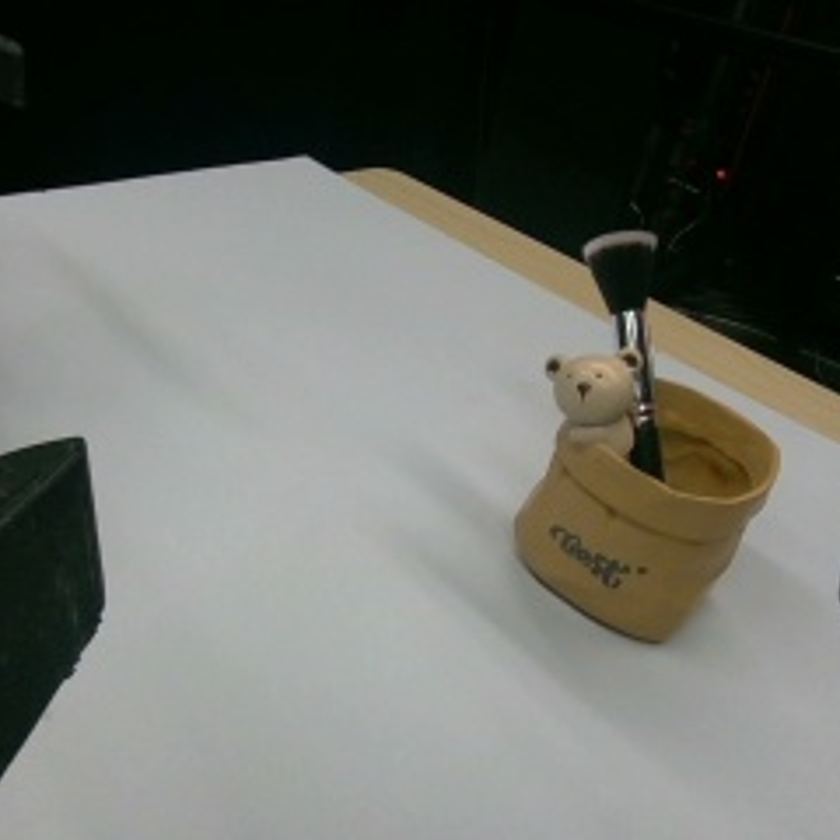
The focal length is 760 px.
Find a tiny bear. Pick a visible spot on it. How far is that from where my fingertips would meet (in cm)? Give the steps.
Where the fingertips would meet: at (461, 463), depth ≈ 11.2 cm
Tiny bear: at (596, 393), depth ≈ 26.0 cm
Forward = object depth - fingertip depth = 26.0 - 11.2 = 14.8 cm
Right of the fingertips ≈ 5.8 cm
Down from the fingertips ≈ -1.5 cm
Straight-line distance = sqrt(forward^2 + right^2 + down^2) = sqrt(14.8^2 + 5.8^2 + (-1.5)^2) = 16.0 cm
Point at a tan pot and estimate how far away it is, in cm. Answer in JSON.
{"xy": [628, 537], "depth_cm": 27.0}
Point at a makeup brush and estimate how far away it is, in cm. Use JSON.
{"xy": [617, 253], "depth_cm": 29.4}
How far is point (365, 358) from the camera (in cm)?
44.1
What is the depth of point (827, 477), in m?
0.396
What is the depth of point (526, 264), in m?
0.615
